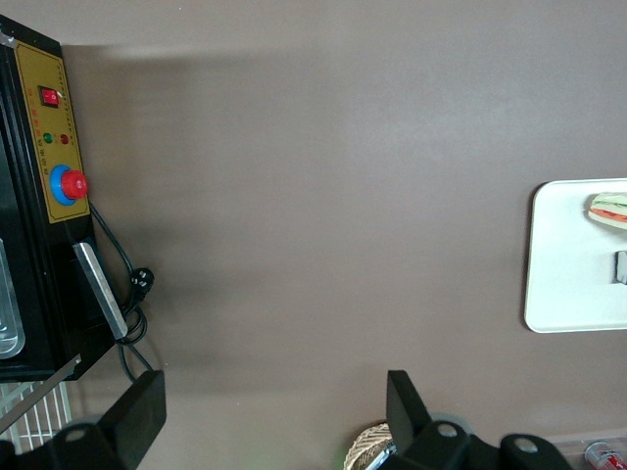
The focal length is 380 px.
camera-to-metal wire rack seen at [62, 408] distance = 64.7 cm
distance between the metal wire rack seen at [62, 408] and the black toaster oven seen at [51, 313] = 29.4 cm
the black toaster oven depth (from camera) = 46.2 cm
